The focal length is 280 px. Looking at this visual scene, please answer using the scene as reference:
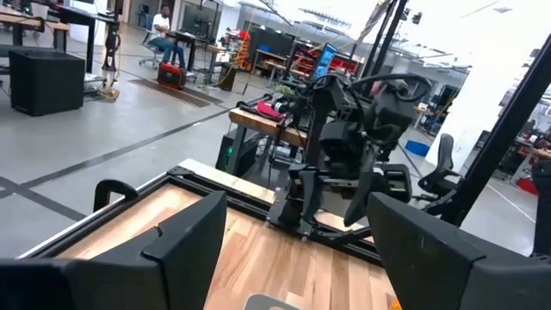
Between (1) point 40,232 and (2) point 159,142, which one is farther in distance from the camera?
(2) point 159,142

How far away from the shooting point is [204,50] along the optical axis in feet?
17.446

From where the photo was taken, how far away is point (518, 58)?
4193 millimetres

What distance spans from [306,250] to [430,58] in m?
5.482

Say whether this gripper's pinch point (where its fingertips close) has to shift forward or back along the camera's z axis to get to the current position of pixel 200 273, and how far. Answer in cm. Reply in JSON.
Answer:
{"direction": "back", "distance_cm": 3.0}

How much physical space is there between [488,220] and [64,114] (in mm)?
5476

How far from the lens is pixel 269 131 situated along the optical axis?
5.927ft

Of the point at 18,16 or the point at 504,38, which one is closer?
the point at 18,16

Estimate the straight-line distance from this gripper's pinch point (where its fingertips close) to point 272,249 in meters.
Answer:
0.610

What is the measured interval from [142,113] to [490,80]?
208.82 inches

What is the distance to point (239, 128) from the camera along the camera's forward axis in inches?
76.27

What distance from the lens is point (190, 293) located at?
7.3 centimetres

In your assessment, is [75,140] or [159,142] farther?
[159,142]

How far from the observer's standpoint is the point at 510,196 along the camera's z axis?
5.217 m

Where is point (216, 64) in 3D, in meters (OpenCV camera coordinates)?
(-1.193, -1.829, 5.468)

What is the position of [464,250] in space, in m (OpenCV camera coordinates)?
(0.043, 0.021, 0.063)

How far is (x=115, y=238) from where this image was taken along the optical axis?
56.6 centimetres

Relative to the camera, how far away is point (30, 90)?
2656mm

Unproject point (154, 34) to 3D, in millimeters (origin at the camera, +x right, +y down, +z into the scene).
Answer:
(-2383, -2377, 5374)

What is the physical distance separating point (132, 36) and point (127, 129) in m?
3.629

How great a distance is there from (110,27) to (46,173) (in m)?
2.777

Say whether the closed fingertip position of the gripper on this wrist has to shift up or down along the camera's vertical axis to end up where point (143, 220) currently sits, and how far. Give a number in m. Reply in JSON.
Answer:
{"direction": "down", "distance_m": 0.128}

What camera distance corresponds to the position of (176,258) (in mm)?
64

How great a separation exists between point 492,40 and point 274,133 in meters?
4.708

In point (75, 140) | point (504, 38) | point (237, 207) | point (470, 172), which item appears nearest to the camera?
point (470, 172)

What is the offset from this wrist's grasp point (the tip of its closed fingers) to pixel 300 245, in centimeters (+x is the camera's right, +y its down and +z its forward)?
(5.2, 21.3, 62.0)

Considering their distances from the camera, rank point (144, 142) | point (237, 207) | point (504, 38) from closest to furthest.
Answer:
point (237, 207), point (144, 142), point (504, 38)
